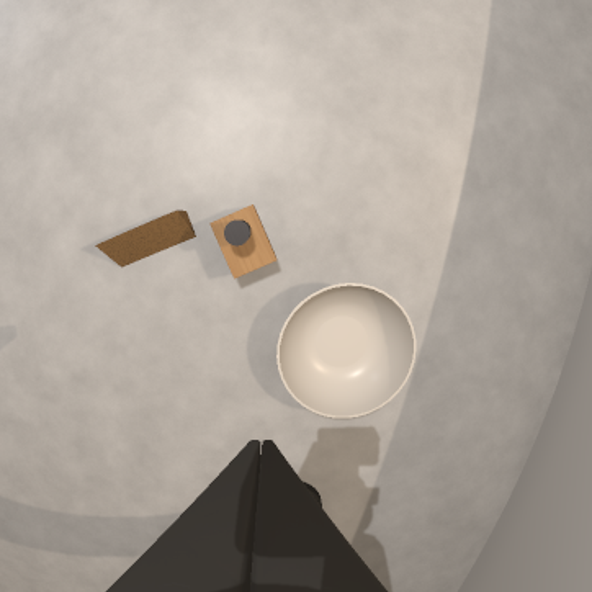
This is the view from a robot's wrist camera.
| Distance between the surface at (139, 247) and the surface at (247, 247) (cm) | 13.5 centimeters |
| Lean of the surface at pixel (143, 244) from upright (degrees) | 30° |
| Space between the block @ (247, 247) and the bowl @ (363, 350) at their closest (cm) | 5.3 centimeters |
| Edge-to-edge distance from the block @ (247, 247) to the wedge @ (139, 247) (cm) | 2.7 centimeters |
